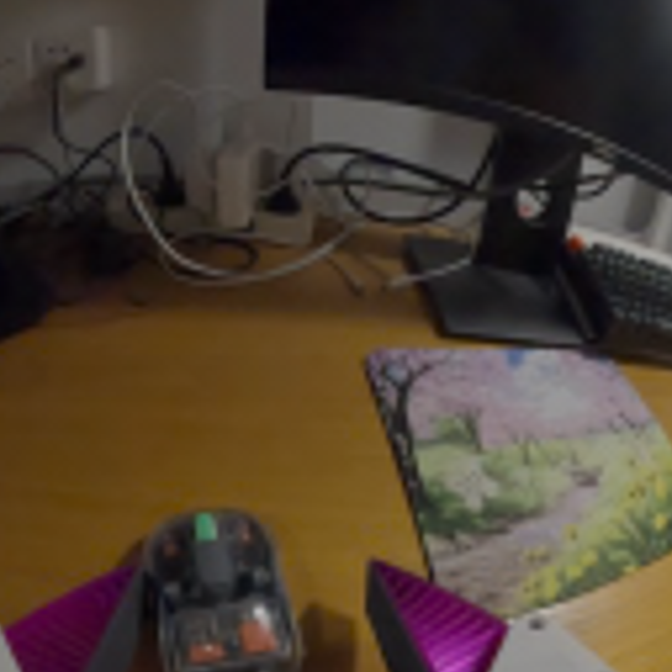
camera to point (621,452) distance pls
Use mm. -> 301
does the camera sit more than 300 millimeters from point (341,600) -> No
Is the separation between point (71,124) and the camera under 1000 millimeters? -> Yes
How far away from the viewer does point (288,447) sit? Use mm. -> 269
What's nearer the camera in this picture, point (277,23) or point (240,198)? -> point (277,23)
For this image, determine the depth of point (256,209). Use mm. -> 478
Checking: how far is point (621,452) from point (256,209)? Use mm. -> 416
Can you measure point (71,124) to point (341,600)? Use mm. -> 605
